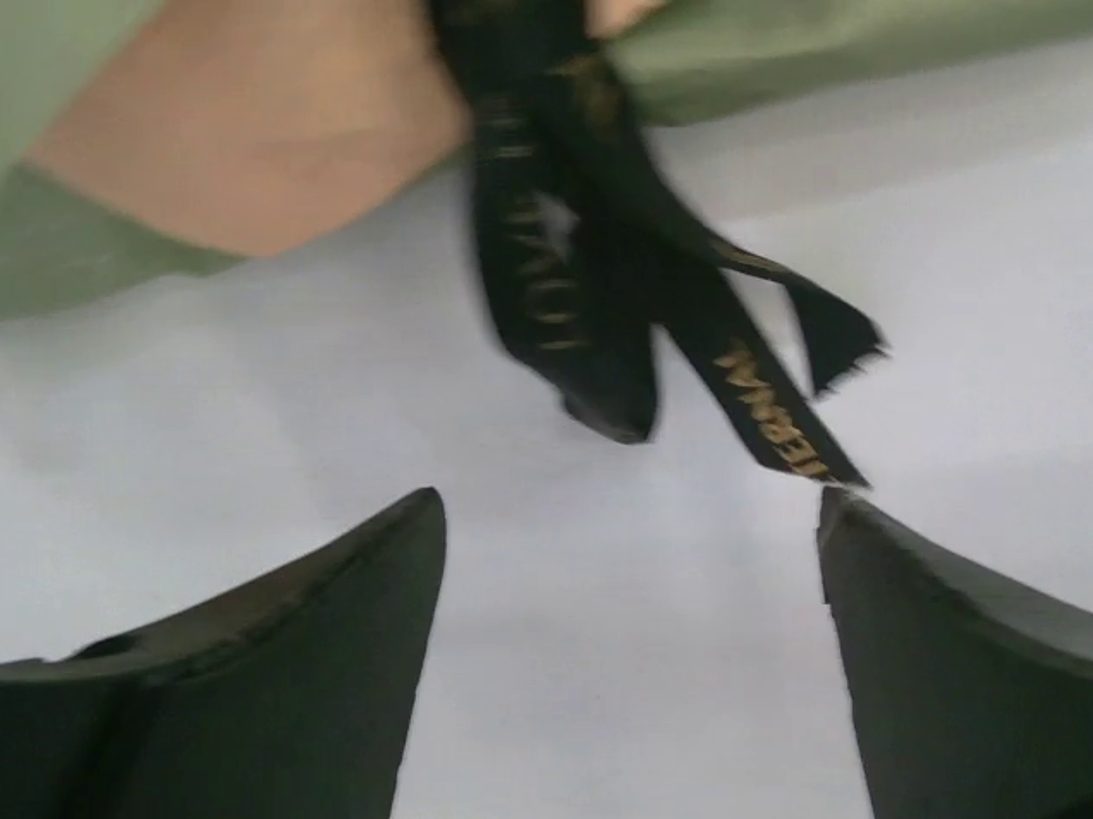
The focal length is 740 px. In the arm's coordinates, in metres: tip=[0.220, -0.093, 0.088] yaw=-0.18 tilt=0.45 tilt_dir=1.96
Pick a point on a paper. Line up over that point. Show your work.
Paper: at (7, 69)
Going straight down, the gripper lands at: (700, 347)
Gap right in the picture ≈ -0.098 m
Gap up in the picture ≈ 0.081 m
Picture right, in the arm's axes = (cos(yaw), sin(yaw)) = (cos(-0.18), sin(-0.18)) = (0.984, -0.179)
Picture up, in the arm's axes = (-sin(yaw), cos(yaw)) = (0.179, 0.984)
Move = gap right · picture right + gap up · picture up = -0.098 · (0.984, -0.179) + 0.081 · (0.179, 0.984) = (-0.082, 0.097) m
Target = tip + move = (0.220, -0.093) + (-0.082, 0.097) = (0.138, 0.004) m
Distance to move = √((-0.082)² + 0.097²) = 0.127 m
Lined up to begin with (within 0.02 m)? 0.127 ≥ 0.02, so no
